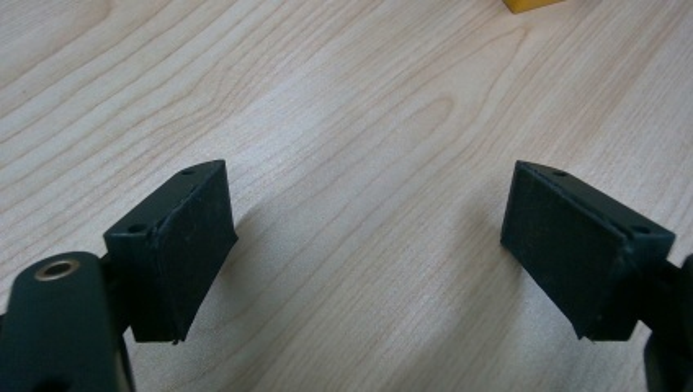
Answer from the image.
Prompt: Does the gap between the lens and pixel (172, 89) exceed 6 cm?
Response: Yep

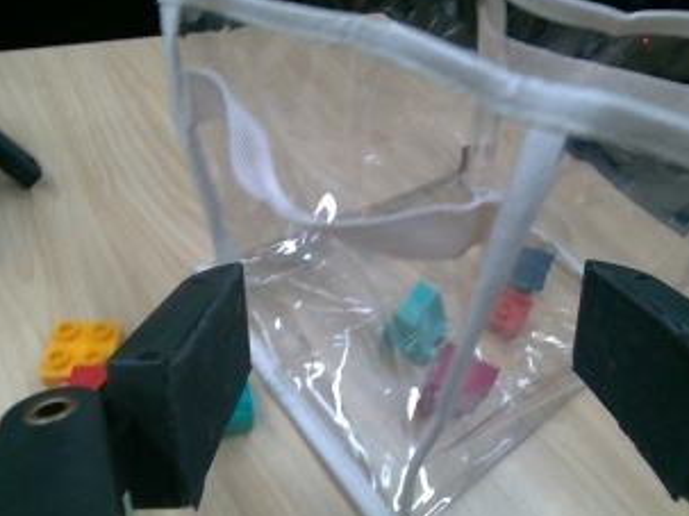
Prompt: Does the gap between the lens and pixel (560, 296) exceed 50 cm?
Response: Nope

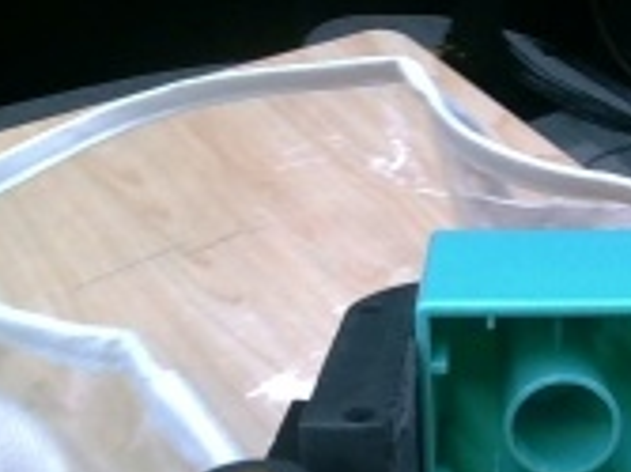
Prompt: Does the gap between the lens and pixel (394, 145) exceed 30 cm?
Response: Yep

